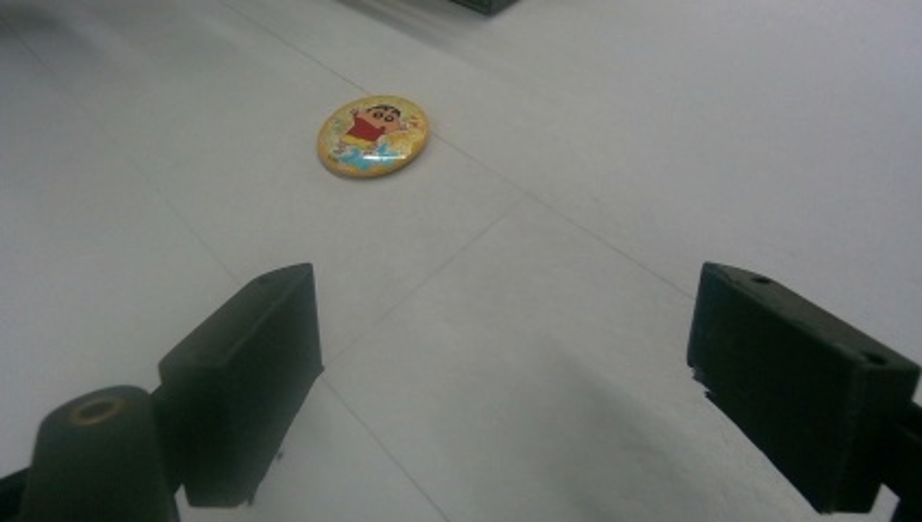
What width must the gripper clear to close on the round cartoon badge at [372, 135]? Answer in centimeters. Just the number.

4.3

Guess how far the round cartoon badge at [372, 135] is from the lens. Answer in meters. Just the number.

0.181

